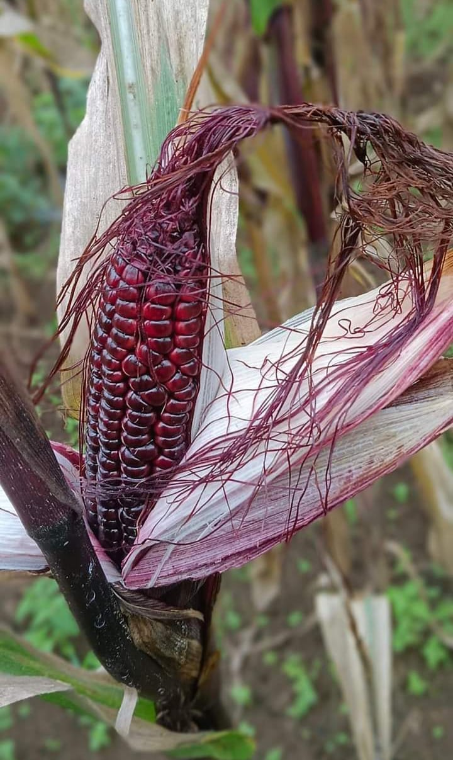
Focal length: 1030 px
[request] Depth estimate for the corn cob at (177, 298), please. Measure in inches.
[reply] Estimated at 15.4 in.
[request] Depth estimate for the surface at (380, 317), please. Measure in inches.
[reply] Estimated at 16.2 in.
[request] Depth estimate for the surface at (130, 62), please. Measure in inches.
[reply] Estimated at 17.3 in.
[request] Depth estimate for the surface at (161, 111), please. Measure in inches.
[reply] Estimated at 17.2 in.
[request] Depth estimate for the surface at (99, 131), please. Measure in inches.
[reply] Estimated at 17.5 in.
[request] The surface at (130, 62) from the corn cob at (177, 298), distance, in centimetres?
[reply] ~11.8 cm
